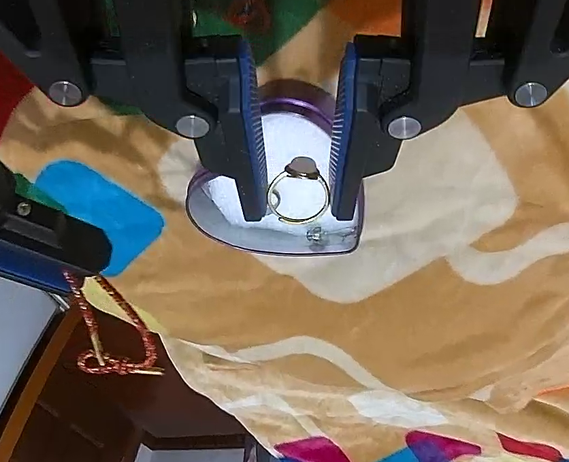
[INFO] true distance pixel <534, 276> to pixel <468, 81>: 0.219 m
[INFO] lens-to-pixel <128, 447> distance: 1.875 m
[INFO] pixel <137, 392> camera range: 1.754 m
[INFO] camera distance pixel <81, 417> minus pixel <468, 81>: 1.615 m
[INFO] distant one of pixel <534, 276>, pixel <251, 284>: Pixel <251, 284>
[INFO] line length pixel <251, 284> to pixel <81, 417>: 1.871 m
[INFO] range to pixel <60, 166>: 0.255 m
